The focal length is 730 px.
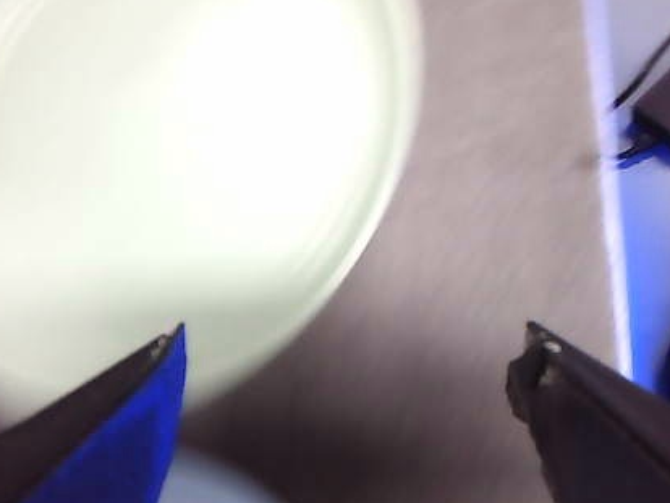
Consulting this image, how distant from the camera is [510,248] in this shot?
29.1 cm

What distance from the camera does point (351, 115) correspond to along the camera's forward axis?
271 mm

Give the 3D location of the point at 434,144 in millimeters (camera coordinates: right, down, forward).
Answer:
(43, -46, 313)

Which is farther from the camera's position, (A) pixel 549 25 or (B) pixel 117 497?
(A) pixel 549 25

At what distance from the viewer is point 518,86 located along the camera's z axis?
12.13 inches

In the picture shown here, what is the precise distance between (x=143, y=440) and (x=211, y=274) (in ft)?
0.515

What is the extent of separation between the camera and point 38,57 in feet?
0.874

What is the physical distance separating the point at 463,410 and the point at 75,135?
17.4 centimetres

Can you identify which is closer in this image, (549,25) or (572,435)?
(572,435)

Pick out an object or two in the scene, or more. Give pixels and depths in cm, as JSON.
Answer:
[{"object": "green plate", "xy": [131, 136], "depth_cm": 25.9}]

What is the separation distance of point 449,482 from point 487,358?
207 millimetres

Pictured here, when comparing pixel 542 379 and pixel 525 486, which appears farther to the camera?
pixel 542 379

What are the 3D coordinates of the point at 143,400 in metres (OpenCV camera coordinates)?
(-0.023, 0.018, 0.091)

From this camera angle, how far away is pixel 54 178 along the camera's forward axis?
0.258m

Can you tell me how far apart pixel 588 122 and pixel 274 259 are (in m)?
0.141

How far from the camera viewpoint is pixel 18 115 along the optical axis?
0.263m

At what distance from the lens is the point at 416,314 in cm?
29.6

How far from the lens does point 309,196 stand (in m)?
0.267
